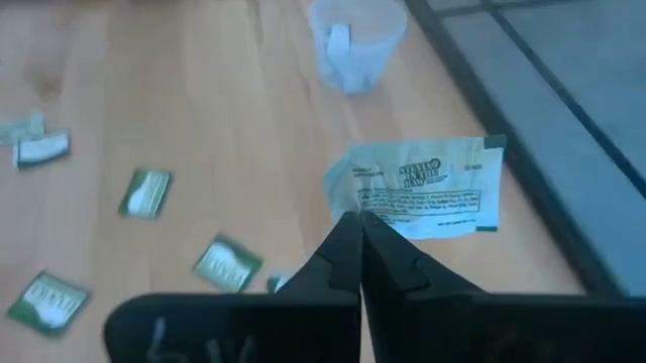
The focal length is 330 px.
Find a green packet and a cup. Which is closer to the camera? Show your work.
Green packet: at (52, 300), depth ~ 27.1 cm
Cup: at (357, 26), depth ~ 40.6 cm
Depths: 27.1 < 40.6
Answer: green packet
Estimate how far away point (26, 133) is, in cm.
34.8
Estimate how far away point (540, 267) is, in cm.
31.3
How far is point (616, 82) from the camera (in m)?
1.48
